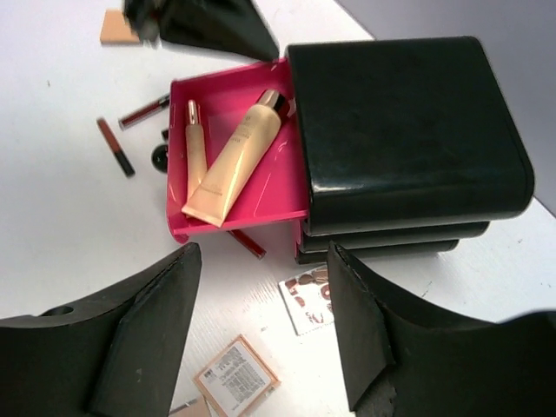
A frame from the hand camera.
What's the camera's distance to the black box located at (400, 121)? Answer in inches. 11.5 inches
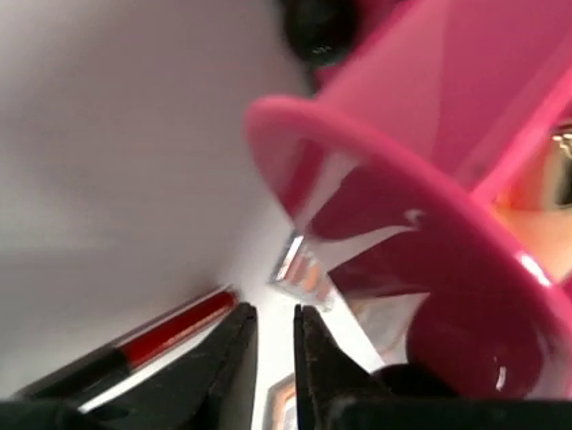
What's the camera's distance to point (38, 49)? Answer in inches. 6.0 inches
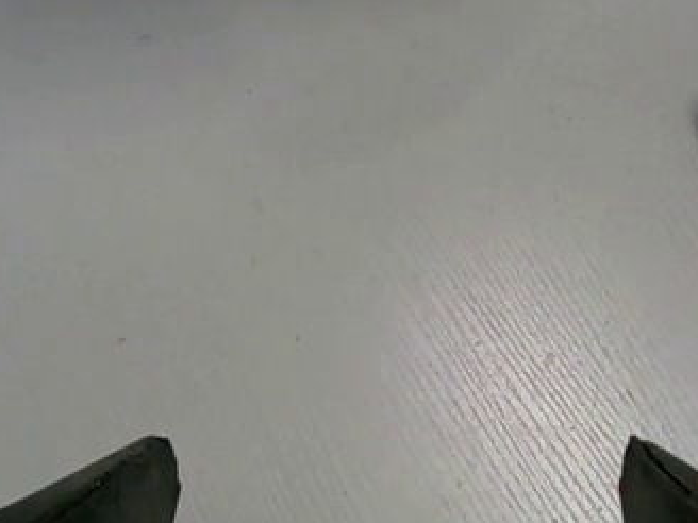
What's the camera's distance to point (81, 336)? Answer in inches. 13.9 inches
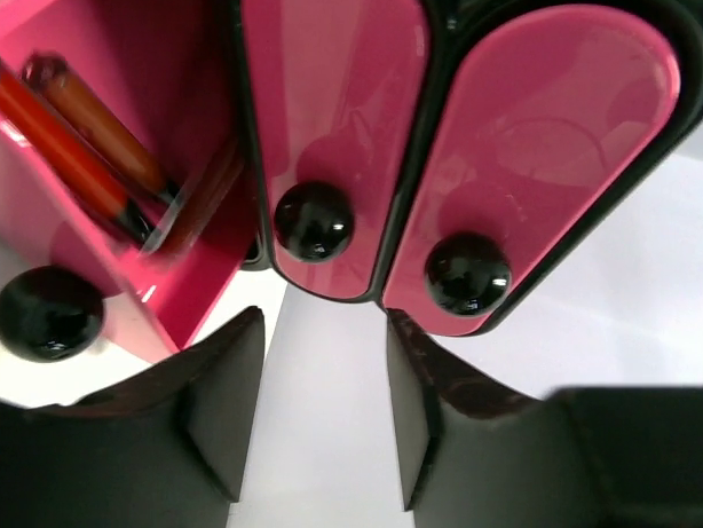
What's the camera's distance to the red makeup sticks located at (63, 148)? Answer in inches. 5.2 inches
